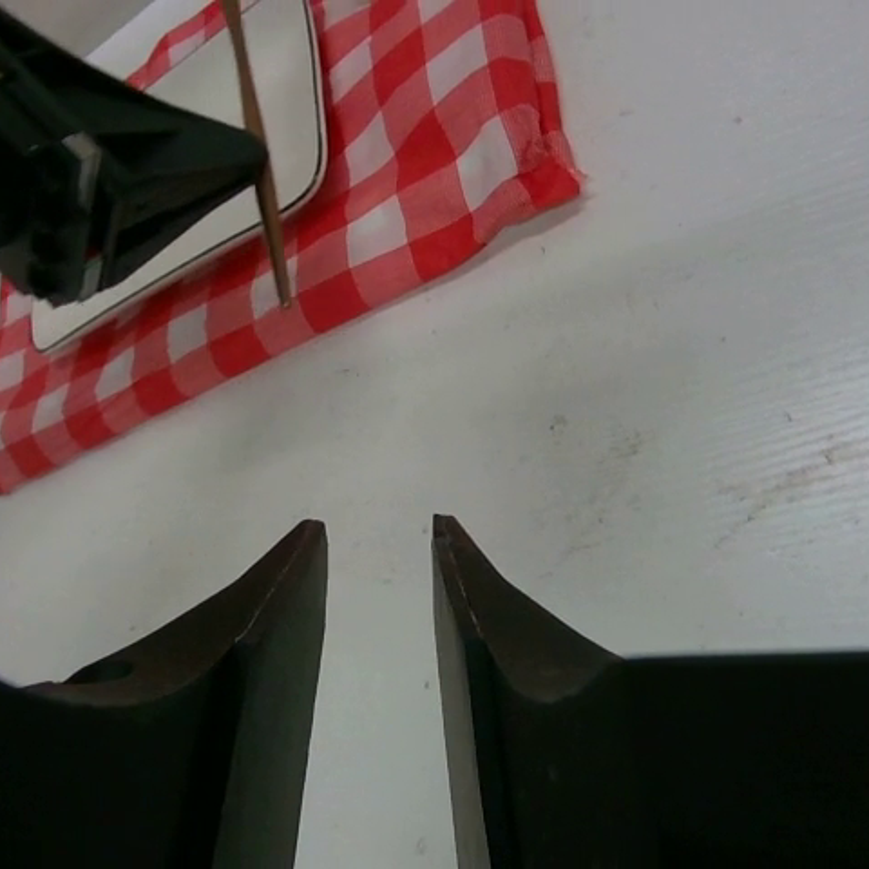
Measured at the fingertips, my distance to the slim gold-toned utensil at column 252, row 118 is twenty-three centimetres.
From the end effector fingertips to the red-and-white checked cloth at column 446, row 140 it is twenty-three centimetres.
